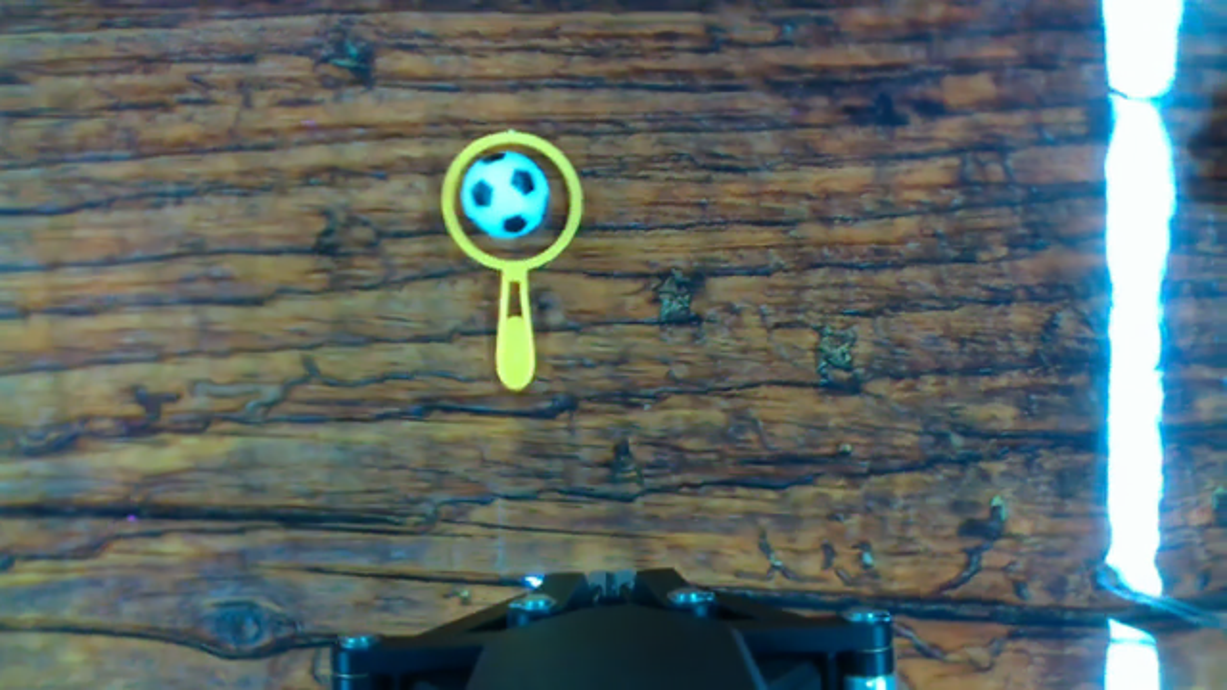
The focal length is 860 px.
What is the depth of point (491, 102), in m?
0.383
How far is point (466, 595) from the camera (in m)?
0.385
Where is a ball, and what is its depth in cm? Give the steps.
Position in the image: (505, 188)
Edges: (505, 152), (505, 238)
Apparent size = 238 - 152 = 86 px
True size: about 3.5 cm
Depth = focal length * true size / apparent size = 860 * 3.5 / 86 = 35.0 cm
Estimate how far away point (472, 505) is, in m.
0.385
